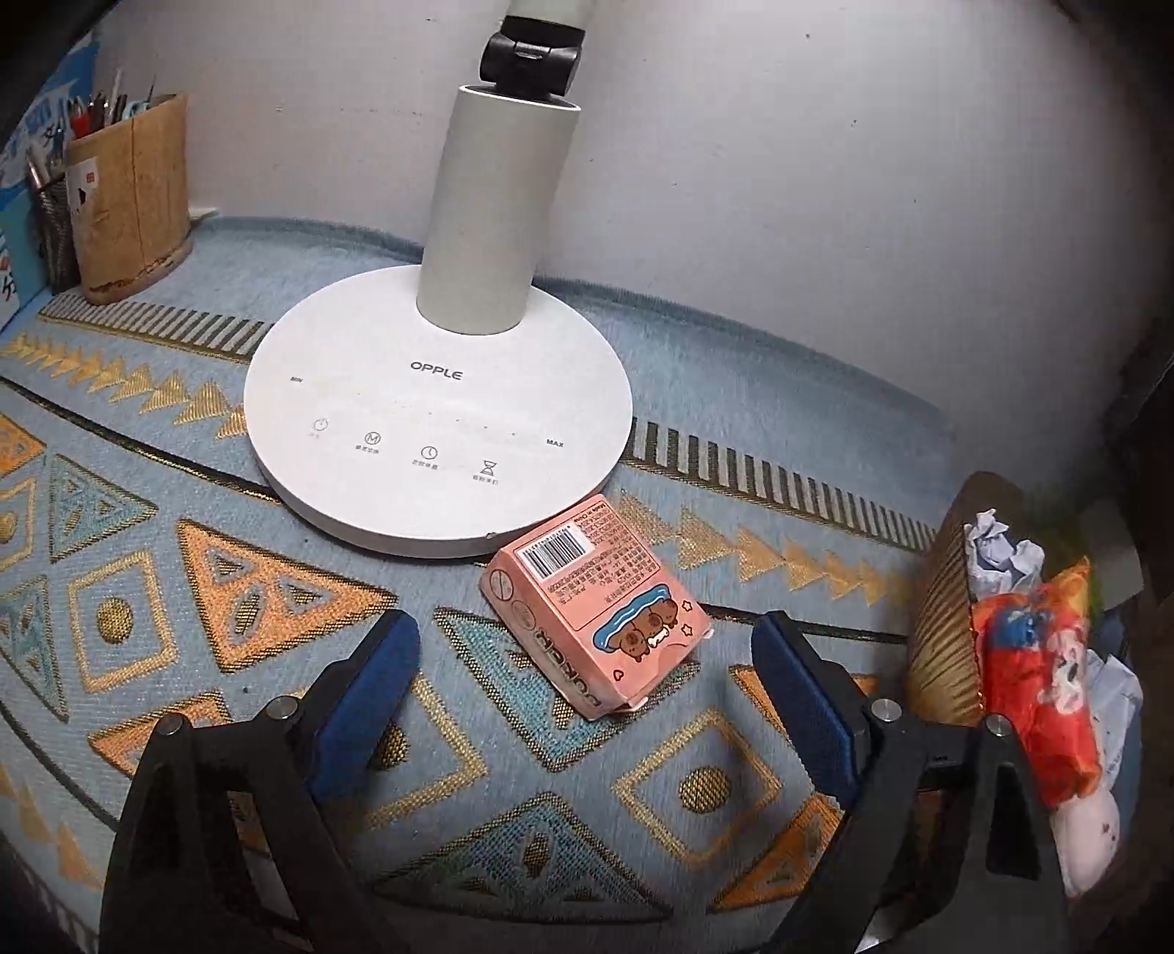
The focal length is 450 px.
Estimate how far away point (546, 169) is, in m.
0.130
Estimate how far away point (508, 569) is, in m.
0.124
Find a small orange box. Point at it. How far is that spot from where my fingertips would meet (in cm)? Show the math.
Where the fingertips would meet: pixel (581, 607), depth ≈ 13.1 cm
Small orange box: pixel (585, 597), depth ≈ 12.2 cm
Forward = object depth − fingertip depth = 12.2 − 13.1 = -0.9 cm
Right of the fingertips ≈ 0.1 cm
Down from the fingertips ≈ -0.5 cm
Straight-line distance = √(forward² + right² + down²) = √((-0.9)² + 0.1² + (-0.5)²) = 1.0 cm
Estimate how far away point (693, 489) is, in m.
0.189
